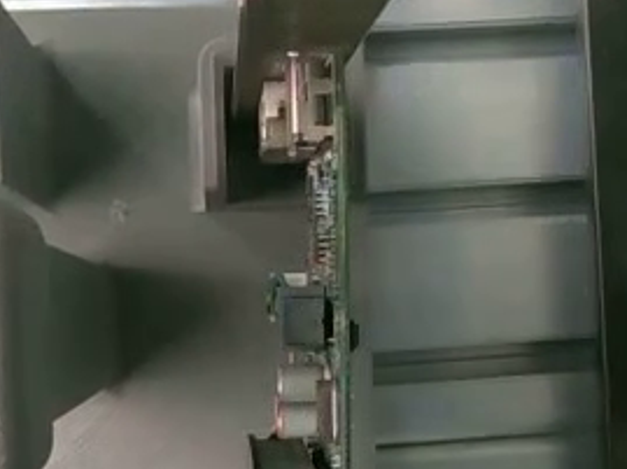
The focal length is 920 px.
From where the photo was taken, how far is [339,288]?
5.65 inches

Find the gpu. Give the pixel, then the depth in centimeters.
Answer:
[322, 316], 14.8 centimeters

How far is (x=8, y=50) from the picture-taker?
191 mm

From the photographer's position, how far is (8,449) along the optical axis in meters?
0.082

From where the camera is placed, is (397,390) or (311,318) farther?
(397,390)

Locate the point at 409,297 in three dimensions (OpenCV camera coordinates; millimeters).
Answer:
(24, 16, 233)

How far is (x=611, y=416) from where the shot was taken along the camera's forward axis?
8.63 inches

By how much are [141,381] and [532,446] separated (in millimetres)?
100

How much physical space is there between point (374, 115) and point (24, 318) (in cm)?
15.9

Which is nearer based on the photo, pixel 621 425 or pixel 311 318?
pixel 311 318

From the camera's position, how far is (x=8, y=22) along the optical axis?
7.54 inches

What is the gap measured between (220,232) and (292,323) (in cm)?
7.7

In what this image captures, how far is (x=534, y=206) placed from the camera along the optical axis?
9.33 inches

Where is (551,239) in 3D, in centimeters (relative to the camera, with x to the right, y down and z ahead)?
(6.0, 0.2, 23.7)

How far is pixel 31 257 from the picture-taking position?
0.091 metres

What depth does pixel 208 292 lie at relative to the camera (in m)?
0.224

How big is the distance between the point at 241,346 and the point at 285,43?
4.03 inches
